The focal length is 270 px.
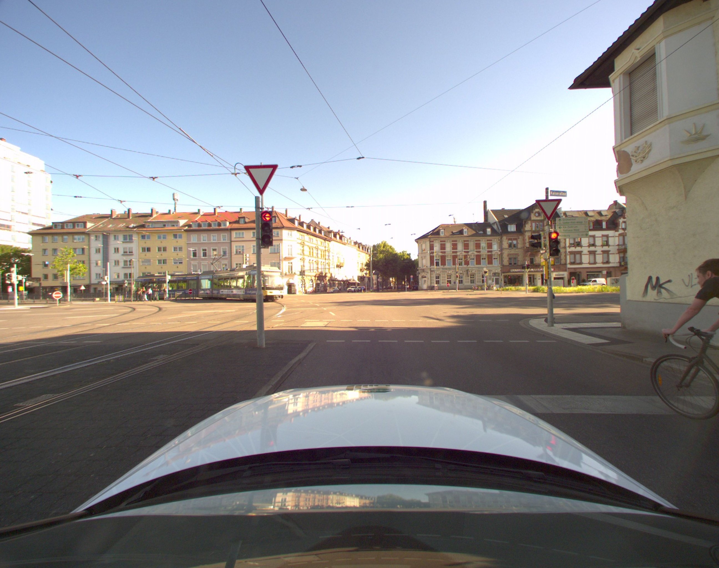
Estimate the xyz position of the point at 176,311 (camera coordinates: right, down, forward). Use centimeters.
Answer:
(-1188, 178, 1695)

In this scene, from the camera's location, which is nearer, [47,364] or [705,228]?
[47,364]

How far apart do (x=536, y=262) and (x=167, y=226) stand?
79290mm

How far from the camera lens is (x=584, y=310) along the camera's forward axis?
13276 mm

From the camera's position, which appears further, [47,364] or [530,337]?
[530,337]

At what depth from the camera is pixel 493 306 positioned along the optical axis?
1590cm

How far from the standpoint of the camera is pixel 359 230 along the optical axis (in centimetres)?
1987

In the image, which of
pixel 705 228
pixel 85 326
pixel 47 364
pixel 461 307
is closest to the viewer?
pixel 47 364

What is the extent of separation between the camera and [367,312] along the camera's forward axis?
13586 mm

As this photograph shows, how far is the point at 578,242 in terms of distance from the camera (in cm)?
5708

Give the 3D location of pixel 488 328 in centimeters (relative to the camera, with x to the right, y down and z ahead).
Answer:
(404, 148, 881)

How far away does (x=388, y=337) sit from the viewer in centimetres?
756

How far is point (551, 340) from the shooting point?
7048 mm

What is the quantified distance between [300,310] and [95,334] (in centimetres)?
843

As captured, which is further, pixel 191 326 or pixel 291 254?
pixel 291 254

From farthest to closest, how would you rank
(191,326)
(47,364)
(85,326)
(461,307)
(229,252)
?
(229,252)
(461,307)
(85,326)
(191,326)
(47,364)

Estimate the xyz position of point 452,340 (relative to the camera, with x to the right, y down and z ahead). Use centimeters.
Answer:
(232, 151, 706)

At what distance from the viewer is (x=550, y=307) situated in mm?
14879

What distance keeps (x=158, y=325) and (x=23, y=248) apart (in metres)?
112

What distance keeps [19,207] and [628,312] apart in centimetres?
12722

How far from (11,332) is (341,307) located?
43.7ft

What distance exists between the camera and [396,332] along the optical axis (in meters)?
8.25

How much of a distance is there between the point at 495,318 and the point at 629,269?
181 inches
